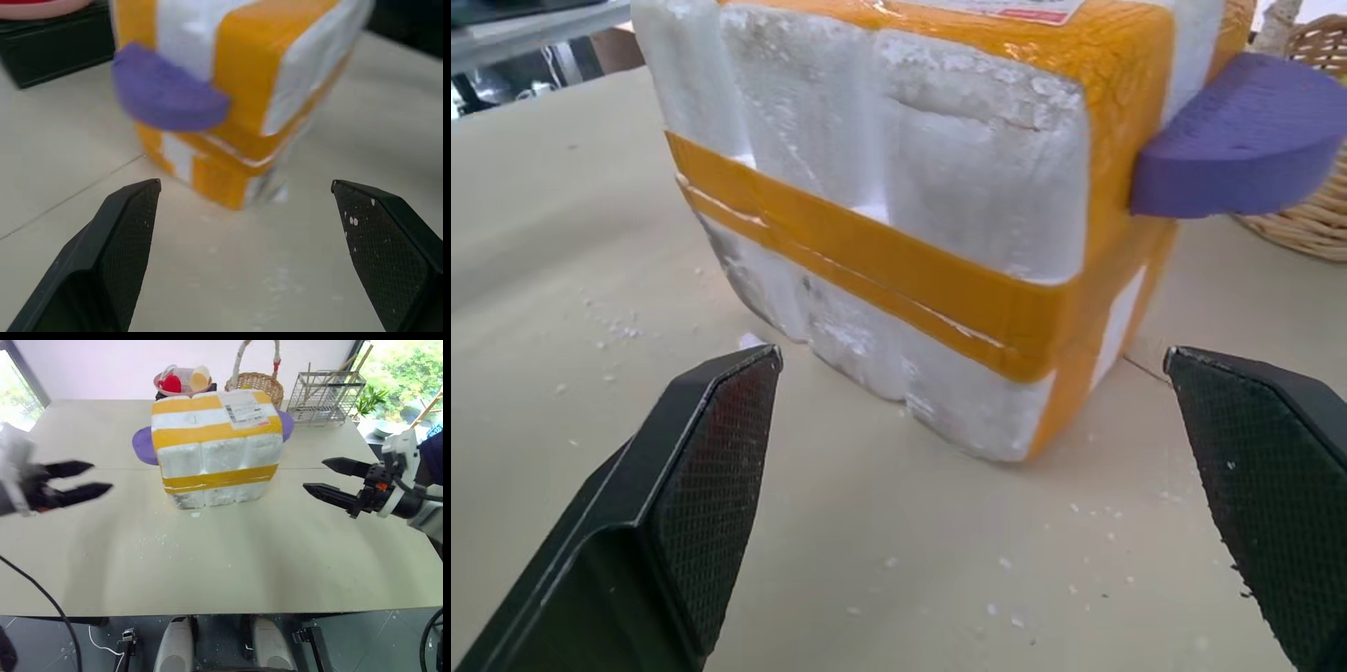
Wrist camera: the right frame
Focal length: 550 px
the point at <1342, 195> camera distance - 34.3 cm
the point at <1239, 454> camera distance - 8.0 cm
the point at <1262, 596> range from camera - 7.4 cm
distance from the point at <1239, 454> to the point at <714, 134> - 23.1 cm
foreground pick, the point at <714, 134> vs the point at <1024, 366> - The point at <1024, 366>
